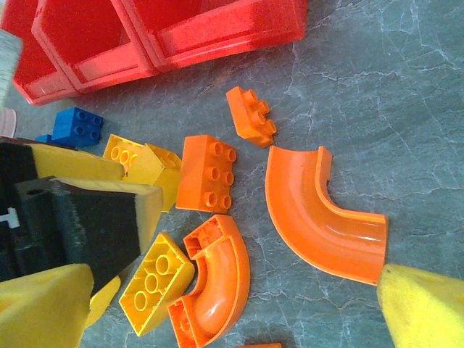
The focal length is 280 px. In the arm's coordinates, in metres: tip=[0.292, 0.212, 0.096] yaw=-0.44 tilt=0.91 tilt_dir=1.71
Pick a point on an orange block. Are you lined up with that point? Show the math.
Orange block: at (208, 159)
Where the gripper would land if it went straight down: (305, 268)
Offset right in the image ≈ -0.055 m
Offset up in the image ≈ 0.063 m
Image right, in the arm's axes = (cos(yaw), sin(yaw)) = (cos(-0.44), sin(-0.44)) = (0.905, -0.426)
Image up, in the arm's axes = (-sin(yaw), cos(yaw)) = (0.426, 0.905)
Move = offset right × image right + offset up × image up = -0.055 × (0.905, -0.426) + 0.063 × (0.426, 0.905) = (-0.023, 0.080) m
Goal = tip + move = (0.292, 0.212) + (-0.023, 0.080) = (0.269, 0.292) m
Distance to move = √((-0.023)² + 0.080²) = 0.083 m
Lined up (within 0.02 m)? 0.083 ≥ 0.02, so no
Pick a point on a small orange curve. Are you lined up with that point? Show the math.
Small orange curve: at (341, 241)
Where the gripper would land if it went straight down: (305, 268)
Offset right in the image ≈ 0.016 m
Offset up in the image ≈ 0.013 m
Image right, in the arm's axes = (cos(yaw), sin(yaw)) = (cos(-0.44), sin(-0.44)) = (0.905, -0.426)
Image up, in the arm's axes = (-sin(yaw), cos(yaw)) = (0.426, 0.905)
Move = offset right × image right + offset up × image up = 0.016 × (0.905, -0.426) + 0.013 × (0.426, 0.905) = (0.020, 0.005) m
Goal = tip + move = (0.292, 0.212) + (0.020, 0.005) = (0.312, 0.217) m
Distance to move = √(0.020² + 0.005²) = 0.021 m
Lined up (within 0.02 m)? 0.021 ≥ 0.02, so no
